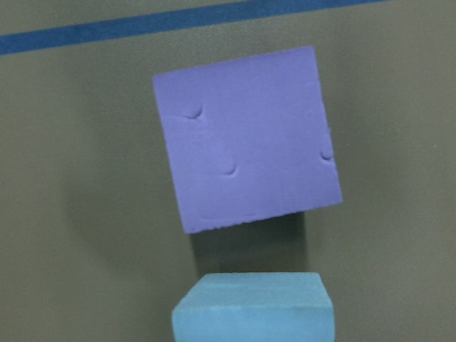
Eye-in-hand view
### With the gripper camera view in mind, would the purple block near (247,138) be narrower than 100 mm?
yes

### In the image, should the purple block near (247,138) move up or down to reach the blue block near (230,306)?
down

